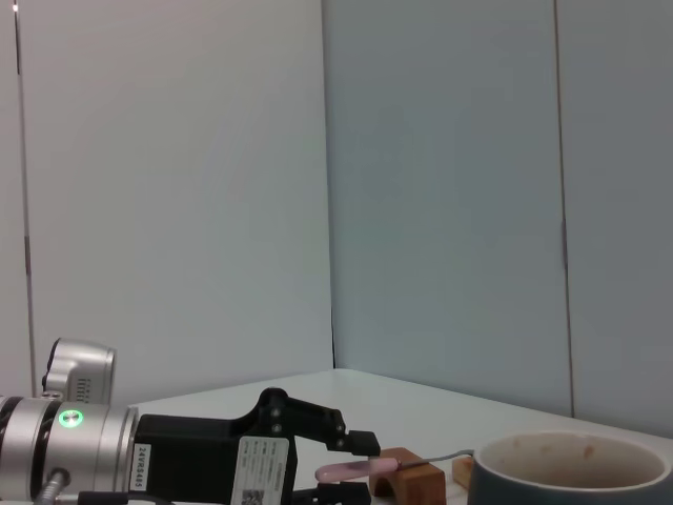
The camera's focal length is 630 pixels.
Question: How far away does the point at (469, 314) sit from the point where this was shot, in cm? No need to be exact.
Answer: roughly 77 cm

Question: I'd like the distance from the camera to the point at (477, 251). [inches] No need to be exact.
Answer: roughly 30 in

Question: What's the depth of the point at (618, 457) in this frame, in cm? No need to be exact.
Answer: roughly 29 cm

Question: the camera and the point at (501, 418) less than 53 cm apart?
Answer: nope

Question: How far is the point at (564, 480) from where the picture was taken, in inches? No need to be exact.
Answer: roughly 12 in

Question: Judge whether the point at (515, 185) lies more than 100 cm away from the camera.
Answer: nope

